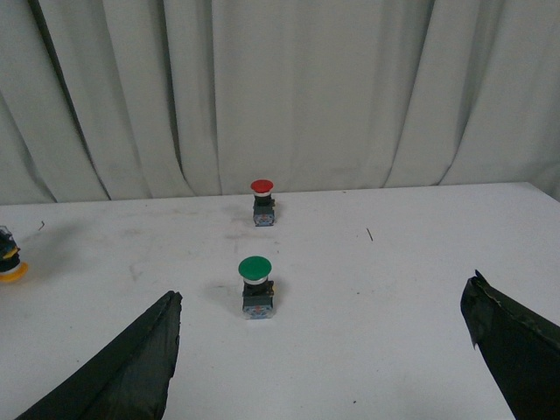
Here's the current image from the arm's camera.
The surface at [127, 264] appears at a camera distance of 53.1 cm.
From the camera's viewpoint, the farther of the surface at [275, 269] and the surface at [108, 133] is the surface at [108, 133].
The camera depth at the surface at [460, 206] is 64.9 cm.
The surface at [320, 43] sits 54.3 cm from the camera.
The surface at [320, 43] and the surface at [108, 133] are 39.7 cm apart.
The surface at [273, 355] lies at roughly 38.4 cm from the camera.
The camera's distance to the surface at [354, 375] comes out to 36.0 cm.
The estimated distance from the surface at [275, 269] to the surface at [273, 355] is 14.5 cm.
